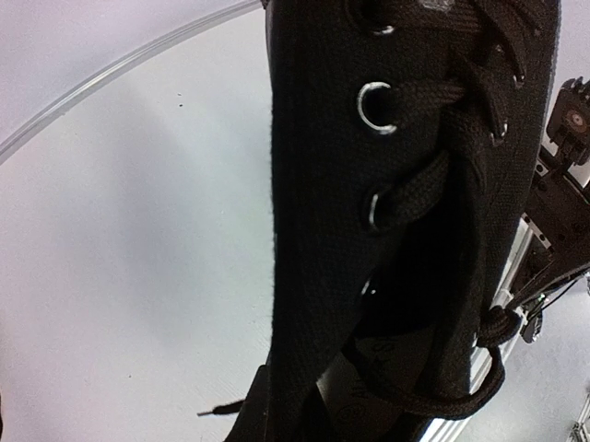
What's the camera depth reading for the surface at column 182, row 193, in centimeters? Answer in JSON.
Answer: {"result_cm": 39.6}
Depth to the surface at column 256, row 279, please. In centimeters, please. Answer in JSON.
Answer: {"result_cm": 38.8}
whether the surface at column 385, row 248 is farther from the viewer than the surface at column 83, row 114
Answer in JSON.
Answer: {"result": false}
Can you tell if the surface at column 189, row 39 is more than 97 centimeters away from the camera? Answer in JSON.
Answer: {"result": false}
